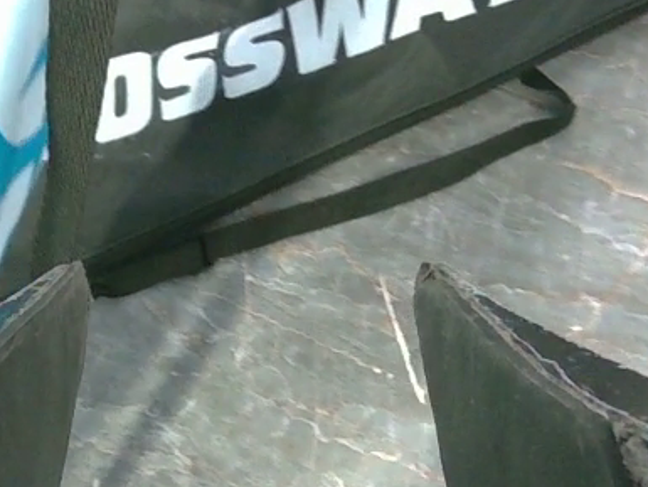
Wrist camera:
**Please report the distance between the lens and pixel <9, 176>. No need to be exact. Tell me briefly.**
About 7 inches.

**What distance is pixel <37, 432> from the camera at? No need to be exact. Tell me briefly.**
Somewhere near 4 inches.

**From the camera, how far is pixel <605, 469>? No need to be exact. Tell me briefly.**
Maybe 3 inches.

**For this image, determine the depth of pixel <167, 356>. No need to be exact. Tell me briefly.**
Roughly 17 inches.

